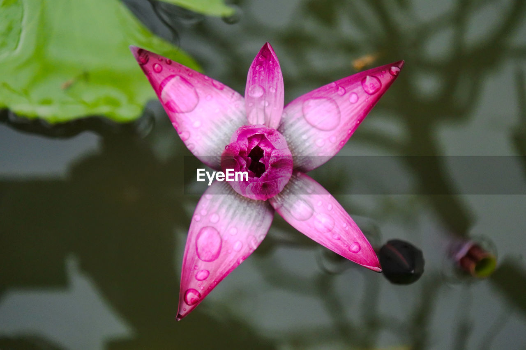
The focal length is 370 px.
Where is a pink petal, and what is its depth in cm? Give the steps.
Pixel: (219, 241)
Edge pixels: (176, 319), (243, 197)
Size in pixels = √((243 − 176)² + (319 − 197)²) = 139 px
Real size ≈ 5.5 cm
Depth = focal length × real size ÷ size in pixels = 370 × 5.5 ÷ 139 = 14.6 cm
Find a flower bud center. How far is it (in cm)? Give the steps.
Pixel: (258, 161)
Edge pixels: (246, 125), (270, 197)
Size in pixels = √((270 − 246)² + (197 − 125)²) = 76 px
Real size ≈ 2.8 cm
Depth = focal length × real size ÷ size in pixels = 370 × 2.8 ÷ 76 = 13.6 cm
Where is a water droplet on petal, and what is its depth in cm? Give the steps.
Pixel: (178, 94)
Edge pixels: (162, 80), (193, 108)
Size in pixels = √((193 − 162)² + (108 − 80)²) = 42 px
Real size ≈ 1.7 cm
Depth = focal length × real size ÷ size in pixels = 370 × 1.7 ÷ 42 = 15.0 cm
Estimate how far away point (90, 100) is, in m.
0.210
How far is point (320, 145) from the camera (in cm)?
15.3
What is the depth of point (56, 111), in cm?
20.4
